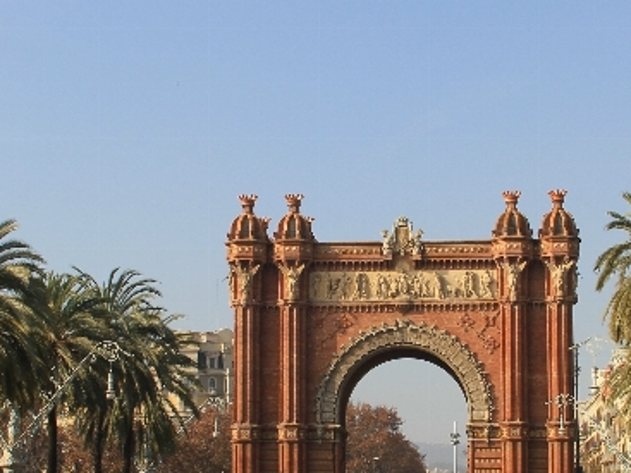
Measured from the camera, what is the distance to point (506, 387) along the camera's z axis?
7266 cm

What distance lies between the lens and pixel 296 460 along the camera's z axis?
72.4 m

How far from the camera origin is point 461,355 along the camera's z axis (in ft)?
242

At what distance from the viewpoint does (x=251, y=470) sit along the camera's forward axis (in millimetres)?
72921

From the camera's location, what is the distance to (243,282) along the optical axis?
74.7m

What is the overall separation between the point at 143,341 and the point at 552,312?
20.6m

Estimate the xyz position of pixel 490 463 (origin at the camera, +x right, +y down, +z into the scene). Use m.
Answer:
(8.10, 10.47, 72.79)

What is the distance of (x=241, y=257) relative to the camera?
74941mm

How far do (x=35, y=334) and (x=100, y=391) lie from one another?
9.53 metres

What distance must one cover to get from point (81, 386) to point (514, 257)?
82.8ft

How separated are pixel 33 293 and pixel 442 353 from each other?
32.4 metres

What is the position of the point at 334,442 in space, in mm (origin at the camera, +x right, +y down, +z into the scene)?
(876, 9585, 73563)

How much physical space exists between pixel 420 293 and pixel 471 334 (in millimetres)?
3122

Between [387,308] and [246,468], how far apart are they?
9936mm

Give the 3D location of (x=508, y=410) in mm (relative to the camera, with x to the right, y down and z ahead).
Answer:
(8799, 7923, 72148)

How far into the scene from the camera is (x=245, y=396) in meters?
73.4

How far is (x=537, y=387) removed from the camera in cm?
7286

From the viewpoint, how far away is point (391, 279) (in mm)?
74920
